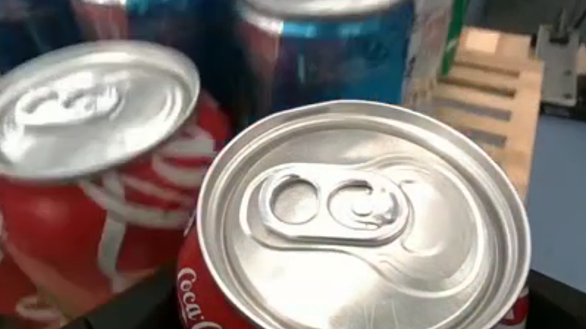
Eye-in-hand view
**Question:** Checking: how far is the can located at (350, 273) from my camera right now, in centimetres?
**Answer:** 7.6 centimetres

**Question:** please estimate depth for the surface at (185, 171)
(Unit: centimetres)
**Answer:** 11.9 centimetres

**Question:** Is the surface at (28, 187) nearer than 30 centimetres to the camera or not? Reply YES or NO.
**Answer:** YES

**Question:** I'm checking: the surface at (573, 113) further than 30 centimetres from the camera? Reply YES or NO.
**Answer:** YES

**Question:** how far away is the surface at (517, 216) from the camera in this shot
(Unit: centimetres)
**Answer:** 8.2 centimetres

